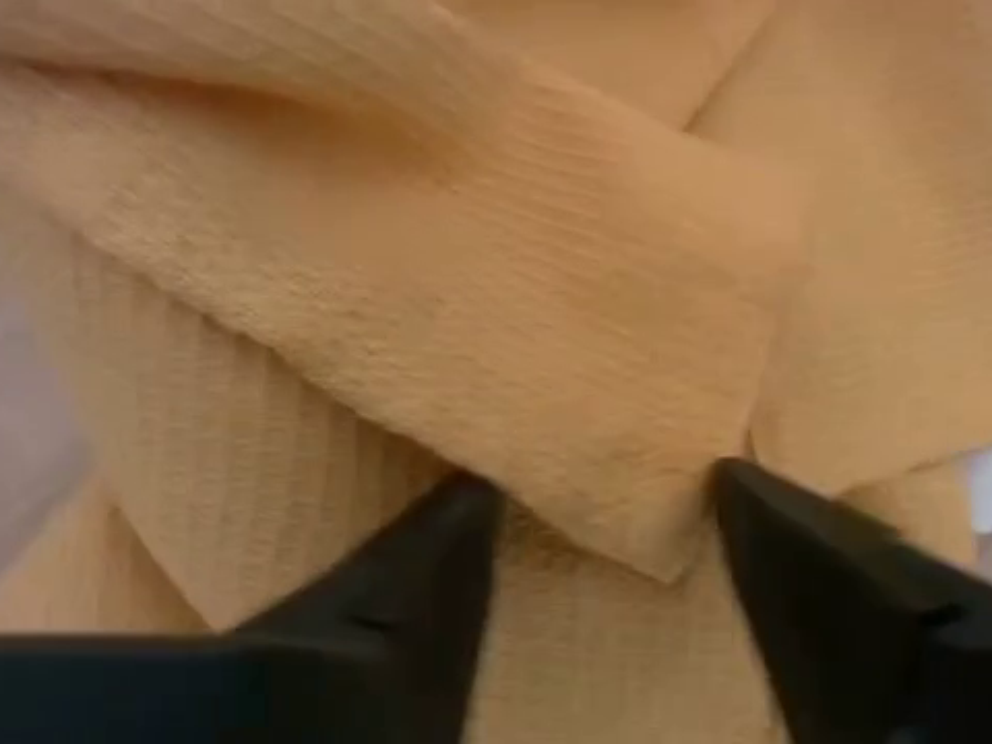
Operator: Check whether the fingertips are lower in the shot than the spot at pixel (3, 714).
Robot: no
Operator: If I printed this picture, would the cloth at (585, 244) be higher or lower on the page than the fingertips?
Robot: higher
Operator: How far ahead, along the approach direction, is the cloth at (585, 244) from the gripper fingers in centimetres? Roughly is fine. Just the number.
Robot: 2
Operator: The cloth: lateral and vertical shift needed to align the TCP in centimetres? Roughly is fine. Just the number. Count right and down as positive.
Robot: (0, -4)
